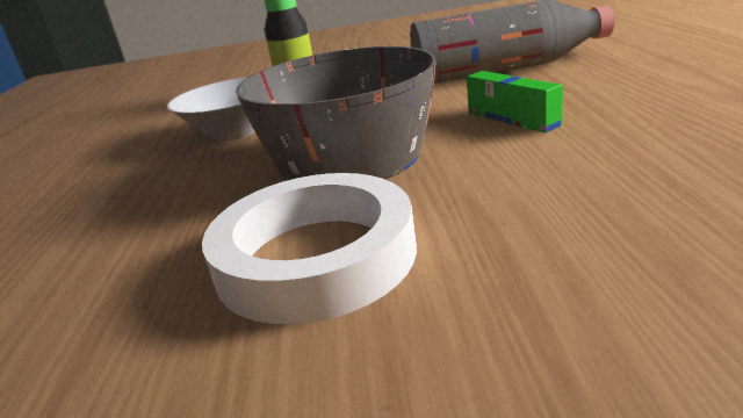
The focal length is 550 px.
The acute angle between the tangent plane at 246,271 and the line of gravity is 90 degrees.
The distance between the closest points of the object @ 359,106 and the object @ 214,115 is 3.3 centimetres.
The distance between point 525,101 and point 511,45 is 13.8 centimetres.
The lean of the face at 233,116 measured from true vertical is 38 degrees.
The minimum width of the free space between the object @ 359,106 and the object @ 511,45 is 8.9 centimetres.
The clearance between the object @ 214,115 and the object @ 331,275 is 14.4 centimetres.
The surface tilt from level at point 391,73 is 77 degrees.
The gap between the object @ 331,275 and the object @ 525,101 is 14.8 centimetres.
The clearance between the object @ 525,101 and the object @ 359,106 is 5.2 centimetres.
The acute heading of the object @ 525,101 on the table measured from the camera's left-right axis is 55 degrees.
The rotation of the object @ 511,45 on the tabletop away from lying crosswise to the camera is 8 degrees.
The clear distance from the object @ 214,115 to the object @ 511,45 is 13.3 centimetres.
